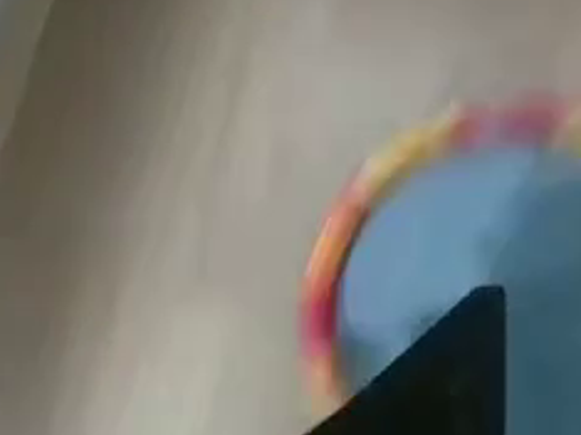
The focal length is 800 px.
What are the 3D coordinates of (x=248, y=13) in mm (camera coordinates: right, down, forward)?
(-8, -40, 160)

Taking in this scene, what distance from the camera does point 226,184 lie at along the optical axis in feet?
0.52

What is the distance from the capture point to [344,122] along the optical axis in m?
0.15

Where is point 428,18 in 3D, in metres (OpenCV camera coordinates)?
(0.026, -0.038, 0.149)

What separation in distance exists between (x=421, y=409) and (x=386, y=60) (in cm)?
9.4

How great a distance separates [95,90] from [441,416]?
0.392 feet

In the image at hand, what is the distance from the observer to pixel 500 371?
0.09 metres

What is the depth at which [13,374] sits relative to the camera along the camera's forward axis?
170 mm

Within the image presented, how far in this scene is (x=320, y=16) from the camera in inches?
6.14

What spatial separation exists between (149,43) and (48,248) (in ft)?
0.14

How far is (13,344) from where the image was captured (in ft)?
0.56

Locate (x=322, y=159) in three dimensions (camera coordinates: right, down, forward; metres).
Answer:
(0.006, -0.011, 0.154)

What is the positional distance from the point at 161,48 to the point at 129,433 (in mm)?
73

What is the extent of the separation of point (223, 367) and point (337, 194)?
3.8 centimetres

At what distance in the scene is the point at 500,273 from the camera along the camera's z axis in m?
0.12

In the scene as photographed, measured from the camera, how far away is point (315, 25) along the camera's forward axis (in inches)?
6.15

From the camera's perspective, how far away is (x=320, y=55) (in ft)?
0.51
